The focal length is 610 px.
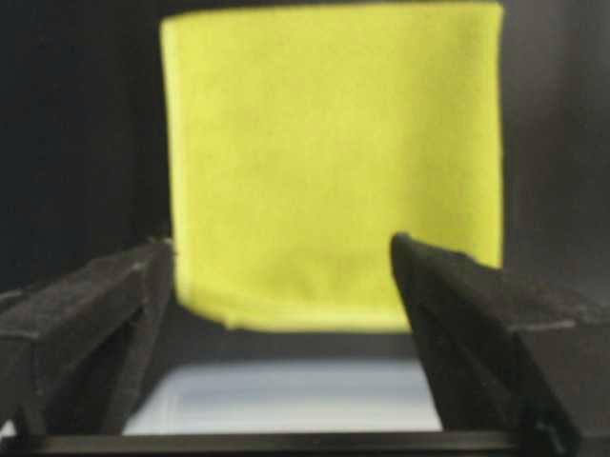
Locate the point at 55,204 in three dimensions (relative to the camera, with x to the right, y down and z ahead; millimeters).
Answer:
(-114, -10, 288)

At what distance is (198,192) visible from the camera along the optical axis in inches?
10.91

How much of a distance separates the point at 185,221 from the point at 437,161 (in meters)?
0.12

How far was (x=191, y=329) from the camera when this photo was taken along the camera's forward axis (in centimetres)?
28.9

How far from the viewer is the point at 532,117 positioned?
0.891ft

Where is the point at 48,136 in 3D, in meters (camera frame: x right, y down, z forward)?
(-0.116, -0.042, 0.285)

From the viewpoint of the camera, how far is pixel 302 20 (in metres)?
0.27

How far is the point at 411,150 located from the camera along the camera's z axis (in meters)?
0.27

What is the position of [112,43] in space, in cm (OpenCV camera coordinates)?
(-8.3, -8.4, 27.9)

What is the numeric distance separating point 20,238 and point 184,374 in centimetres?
10.3

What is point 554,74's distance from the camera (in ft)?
0.88

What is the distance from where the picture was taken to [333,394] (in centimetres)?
28.6

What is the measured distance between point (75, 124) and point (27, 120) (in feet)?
0.08

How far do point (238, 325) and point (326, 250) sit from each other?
0.06m

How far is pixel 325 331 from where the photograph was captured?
285 millimetres

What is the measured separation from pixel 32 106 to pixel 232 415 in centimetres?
17.5

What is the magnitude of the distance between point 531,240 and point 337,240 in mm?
89

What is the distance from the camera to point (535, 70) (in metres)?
0.27
